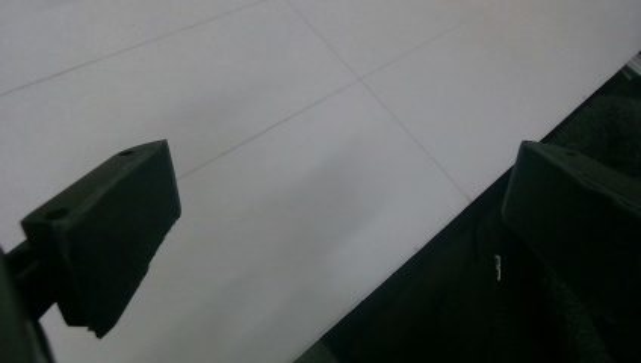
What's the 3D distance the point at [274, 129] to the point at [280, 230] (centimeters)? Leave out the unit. 6.1
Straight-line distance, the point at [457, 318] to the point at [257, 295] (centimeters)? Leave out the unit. 10.6
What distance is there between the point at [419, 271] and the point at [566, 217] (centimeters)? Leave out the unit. 11.2
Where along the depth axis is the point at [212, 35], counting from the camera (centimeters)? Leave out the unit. 21.3
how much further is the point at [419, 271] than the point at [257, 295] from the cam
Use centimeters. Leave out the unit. 2.5
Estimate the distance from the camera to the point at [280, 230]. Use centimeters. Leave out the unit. 16.5
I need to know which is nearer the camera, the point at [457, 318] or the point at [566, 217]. point at [566, 217]
